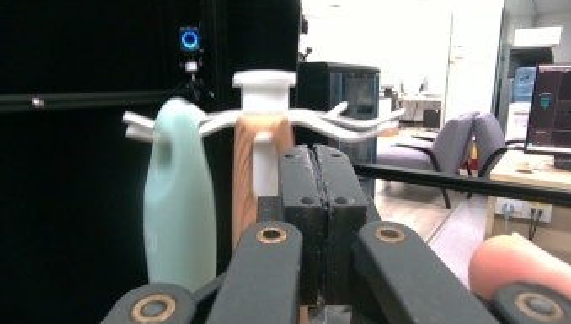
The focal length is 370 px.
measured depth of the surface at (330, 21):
4491 millimeters
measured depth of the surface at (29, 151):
967 millimeters
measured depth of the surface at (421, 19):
4101 millimeters
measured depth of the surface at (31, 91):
952 millimeters
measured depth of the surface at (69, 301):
1099 millimeters
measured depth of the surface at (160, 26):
1240 millimeters
